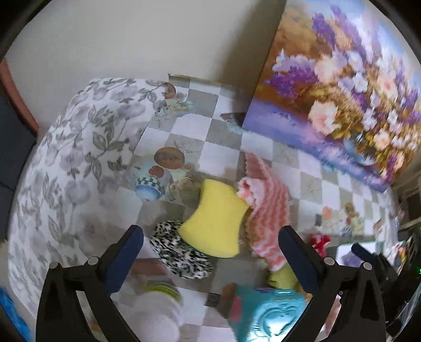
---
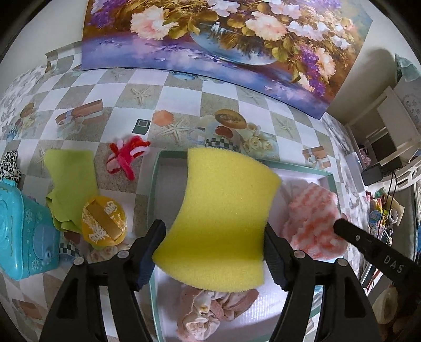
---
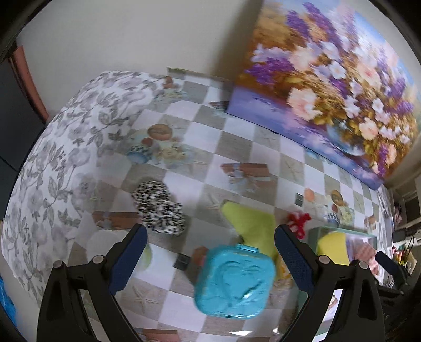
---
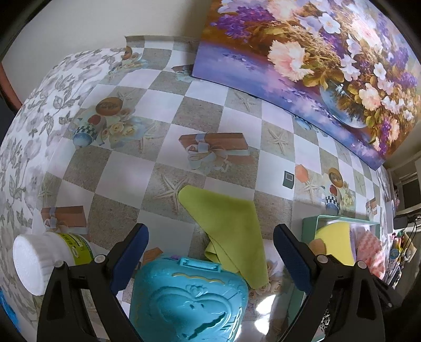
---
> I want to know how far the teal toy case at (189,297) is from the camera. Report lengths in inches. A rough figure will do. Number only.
3
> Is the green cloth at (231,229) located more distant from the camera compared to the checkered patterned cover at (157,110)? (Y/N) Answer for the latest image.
N
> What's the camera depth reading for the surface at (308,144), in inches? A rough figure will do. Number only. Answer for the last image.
10
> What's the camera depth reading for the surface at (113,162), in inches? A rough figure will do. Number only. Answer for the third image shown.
10
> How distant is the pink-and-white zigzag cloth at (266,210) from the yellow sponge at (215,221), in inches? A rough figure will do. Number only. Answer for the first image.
4
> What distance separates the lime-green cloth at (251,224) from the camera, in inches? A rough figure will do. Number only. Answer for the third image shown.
10
